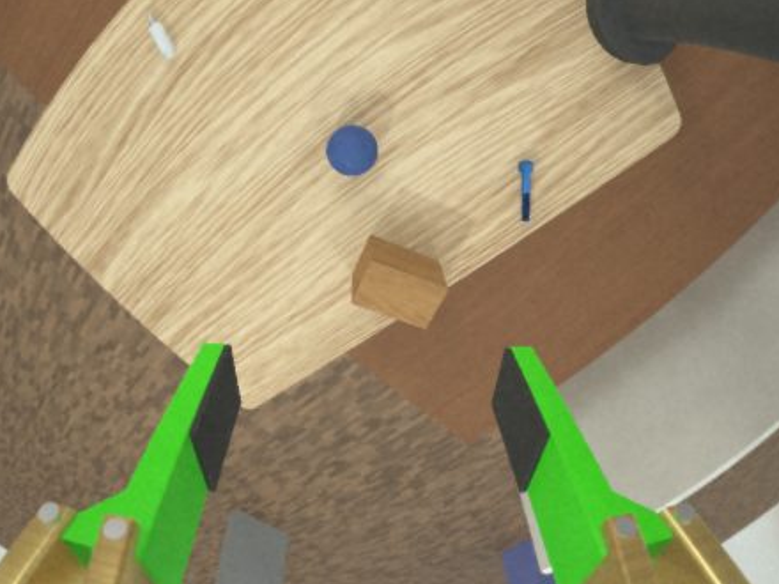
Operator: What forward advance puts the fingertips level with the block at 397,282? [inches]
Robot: 8.5 in
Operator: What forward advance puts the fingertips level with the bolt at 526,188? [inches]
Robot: 10.0 in
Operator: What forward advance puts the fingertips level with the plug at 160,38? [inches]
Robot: 9.7 in
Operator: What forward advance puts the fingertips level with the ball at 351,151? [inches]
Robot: 8.8 in
